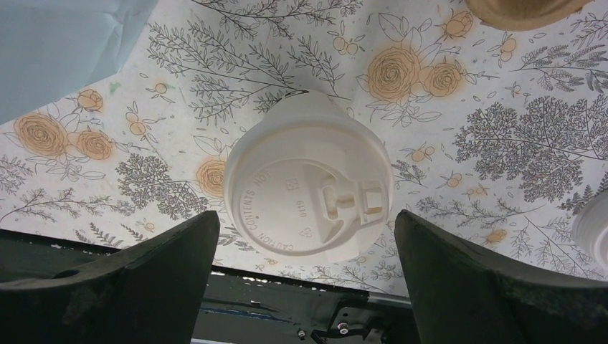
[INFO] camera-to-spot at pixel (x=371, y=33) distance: 22.5cm.
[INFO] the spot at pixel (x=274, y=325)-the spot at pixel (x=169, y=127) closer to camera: The spot at pixel (x=169, y=127).
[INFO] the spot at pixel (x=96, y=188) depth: 28.1cm.
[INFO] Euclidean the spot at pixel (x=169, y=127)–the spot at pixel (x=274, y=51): 10.6cm.
